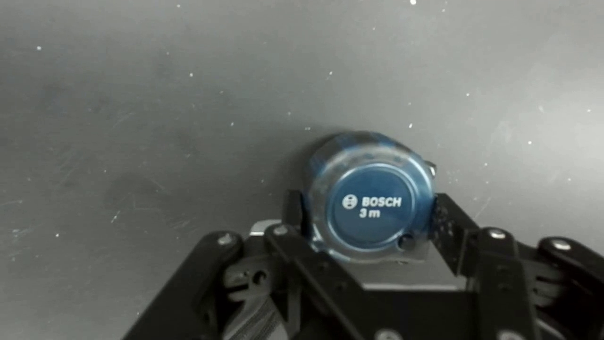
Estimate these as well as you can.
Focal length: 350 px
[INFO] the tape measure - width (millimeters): 58
